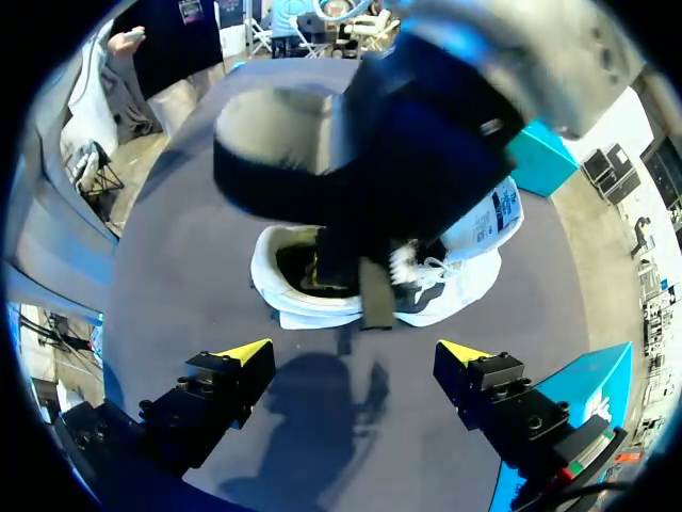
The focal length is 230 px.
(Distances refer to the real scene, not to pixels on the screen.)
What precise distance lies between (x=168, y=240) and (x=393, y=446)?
409 millimetres

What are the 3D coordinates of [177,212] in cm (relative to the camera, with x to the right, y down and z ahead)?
(-28.0, -7.8, 26.4)

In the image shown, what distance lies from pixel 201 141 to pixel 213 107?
160 millimetres

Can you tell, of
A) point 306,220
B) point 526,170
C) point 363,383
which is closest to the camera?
point 306,220

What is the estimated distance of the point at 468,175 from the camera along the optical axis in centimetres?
6.7

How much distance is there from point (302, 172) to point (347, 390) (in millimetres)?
229

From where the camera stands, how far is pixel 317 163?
0.207 feet

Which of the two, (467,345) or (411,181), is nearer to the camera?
(411,181)

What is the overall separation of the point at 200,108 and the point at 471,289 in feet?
2.32

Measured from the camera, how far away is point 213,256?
0.25 metres

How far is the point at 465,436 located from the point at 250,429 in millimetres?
269

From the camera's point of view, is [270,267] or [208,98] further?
[208,98]

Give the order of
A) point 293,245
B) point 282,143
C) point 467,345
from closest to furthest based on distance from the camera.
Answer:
point 282,143
point 293,245
point 467,345

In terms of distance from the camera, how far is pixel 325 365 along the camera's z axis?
0.23 m

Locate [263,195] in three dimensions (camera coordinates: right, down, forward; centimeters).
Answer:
(-3.1, -2.3, 7.0)

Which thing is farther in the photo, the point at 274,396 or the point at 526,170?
the point at 526,170

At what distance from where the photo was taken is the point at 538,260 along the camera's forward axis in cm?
32.9

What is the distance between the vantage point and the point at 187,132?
334mm

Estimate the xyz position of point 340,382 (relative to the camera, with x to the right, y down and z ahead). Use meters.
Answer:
(-0.017, 0.132, 0.221)

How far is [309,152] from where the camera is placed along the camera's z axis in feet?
0.21

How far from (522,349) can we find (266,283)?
1.189 feet

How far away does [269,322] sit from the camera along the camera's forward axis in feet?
0.77

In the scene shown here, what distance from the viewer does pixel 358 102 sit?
63mm
